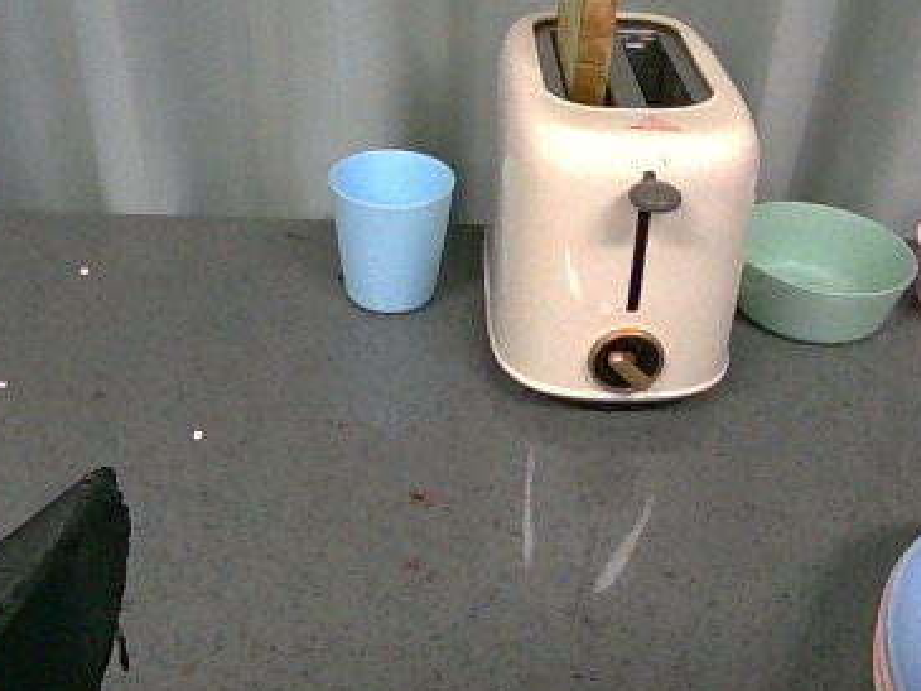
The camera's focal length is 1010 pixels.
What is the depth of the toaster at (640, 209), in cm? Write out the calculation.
Actual size ≈ 12.7 cm
Edges: (496, 199), (747, 218)
Size in the image = √((747 − 496)² + (218 − 199)²) = 252 px
Depth = focal length × actual size ÷ size in the image = 1010 × 12.7 ÷ 252 = 50.9 cm
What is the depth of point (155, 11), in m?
0.670
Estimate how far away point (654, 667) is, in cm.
41.5
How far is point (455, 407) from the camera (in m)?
0.563
